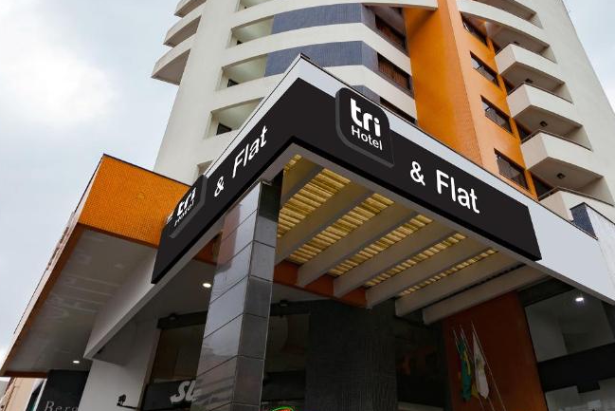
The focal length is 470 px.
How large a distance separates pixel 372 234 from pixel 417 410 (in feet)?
18.3

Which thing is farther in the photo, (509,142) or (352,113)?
(509,142)

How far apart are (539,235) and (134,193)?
772 centimetres

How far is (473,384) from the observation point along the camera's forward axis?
1111cm

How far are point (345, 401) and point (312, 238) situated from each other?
3887mm

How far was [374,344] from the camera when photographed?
11.0 meters

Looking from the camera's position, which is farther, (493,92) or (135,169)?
(493,92)

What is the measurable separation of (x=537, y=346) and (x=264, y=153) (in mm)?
9442

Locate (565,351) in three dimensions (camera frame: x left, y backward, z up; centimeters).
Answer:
(-663, -1119, -375)

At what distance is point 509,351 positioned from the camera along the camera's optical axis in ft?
38.6

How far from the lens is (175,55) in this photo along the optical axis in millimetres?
22277

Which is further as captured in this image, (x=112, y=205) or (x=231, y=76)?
(x=231, y=76)

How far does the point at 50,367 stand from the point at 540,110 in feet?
63.6

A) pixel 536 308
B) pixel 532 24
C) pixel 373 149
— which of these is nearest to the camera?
pixel 373 149

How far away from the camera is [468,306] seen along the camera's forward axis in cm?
1168

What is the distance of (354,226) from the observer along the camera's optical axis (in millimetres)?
9211

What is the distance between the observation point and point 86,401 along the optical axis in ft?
41.5

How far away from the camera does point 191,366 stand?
12.3m

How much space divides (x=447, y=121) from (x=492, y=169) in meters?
2.86

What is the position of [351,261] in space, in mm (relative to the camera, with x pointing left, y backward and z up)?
(-1017, -10504, -1268)

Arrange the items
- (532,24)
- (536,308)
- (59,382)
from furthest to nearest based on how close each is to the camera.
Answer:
(532,24) → (59,382) → (536,308)

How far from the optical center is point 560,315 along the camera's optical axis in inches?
459

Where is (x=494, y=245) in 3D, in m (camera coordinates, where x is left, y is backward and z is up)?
(-3.19, -7.59, -0.68)
